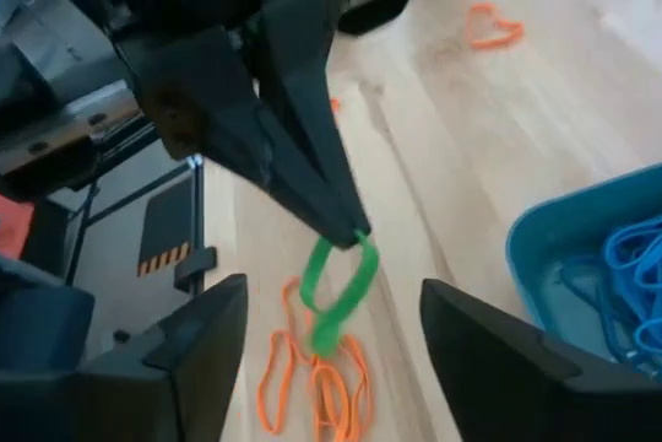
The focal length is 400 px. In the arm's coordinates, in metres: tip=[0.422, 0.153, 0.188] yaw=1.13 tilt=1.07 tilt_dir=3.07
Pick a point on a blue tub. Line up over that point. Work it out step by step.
Blue tub: at (562, 228)
Where the gripper would land: (488, 400)
Offset right in the picture ~ 0.068 m
Offset up in the picture ~ 0.081 m
Picture right, in the arm's axes = (cos(yaw), sin(yaw)) = (cos(1.13), sin(1.13)) = (0.427, 0.904)
Picture up, in the arm's axes = (-sin(yaw), cos(yaw)) = (-0.904, 0.427)
Move = offset right * picture right + offset up * picture up = 0.068 * (0.427, 0.904) + 0.081 * (-0.904, 0.427) = (-0.044, 0.096) m
Target = tip + move = (0.422, 0.153) + (-0.044, 0.096) = (0.378, 0.249) m
Length of the move = sqrt((-0.044)**2 + 0.096**2) = 0.106 m
Lined up before moving (within 0.02 m)? 0.106 >= 0.02, so no
